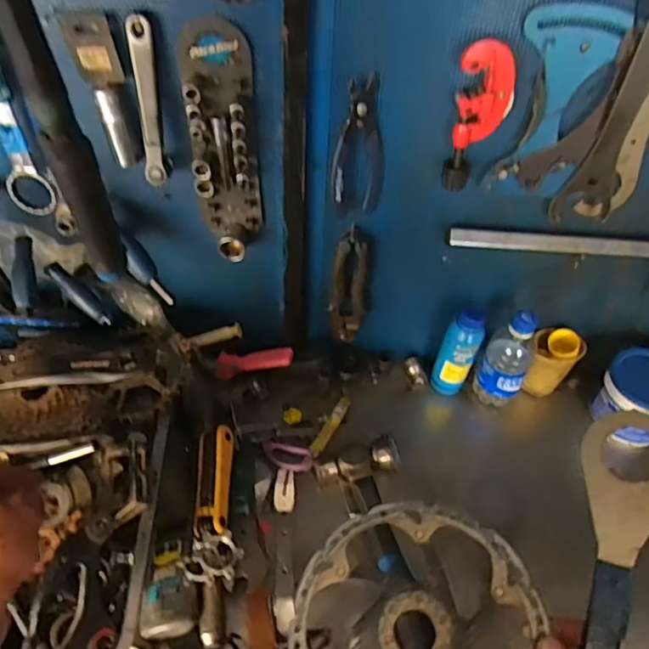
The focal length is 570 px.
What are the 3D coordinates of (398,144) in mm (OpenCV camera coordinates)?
(83, -200, 629)

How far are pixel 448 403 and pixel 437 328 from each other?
12.1cm

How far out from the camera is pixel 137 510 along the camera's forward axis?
579 mm

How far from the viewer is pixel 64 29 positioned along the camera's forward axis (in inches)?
20.96

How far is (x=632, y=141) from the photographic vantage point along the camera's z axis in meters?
0.60

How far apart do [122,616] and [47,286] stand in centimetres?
40.1

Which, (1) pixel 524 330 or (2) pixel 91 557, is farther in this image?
(1) pixel 524 330

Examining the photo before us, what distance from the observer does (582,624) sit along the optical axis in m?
0.43

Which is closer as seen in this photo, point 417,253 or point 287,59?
point 287,59

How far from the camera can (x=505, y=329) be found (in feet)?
2.46

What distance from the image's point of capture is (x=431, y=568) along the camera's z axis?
465 mm

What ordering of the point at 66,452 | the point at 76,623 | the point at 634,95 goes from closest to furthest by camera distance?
the point at 76,623
the point at 634,95
the point at 66,452

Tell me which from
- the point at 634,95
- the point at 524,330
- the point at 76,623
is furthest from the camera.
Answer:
the point at 524,330

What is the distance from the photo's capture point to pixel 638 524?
0.44 metres

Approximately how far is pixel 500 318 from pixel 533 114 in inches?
10.94

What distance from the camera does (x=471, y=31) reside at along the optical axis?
529 millimetres

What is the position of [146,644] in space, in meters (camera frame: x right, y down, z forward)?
(-0.183, 0.329, 0.583)

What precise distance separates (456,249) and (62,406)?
513mm

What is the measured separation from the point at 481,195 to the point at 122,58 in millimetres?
398

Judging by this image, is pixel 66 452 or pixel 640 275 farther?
pixel 640 275

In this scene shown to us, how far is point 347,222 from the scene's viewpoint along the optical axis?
2.250 ft

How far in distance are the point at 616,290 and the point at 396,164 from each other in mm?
355

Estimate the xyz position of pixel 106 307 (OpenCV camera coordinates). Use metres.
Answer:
(-0.279, -0.021, 0.725)
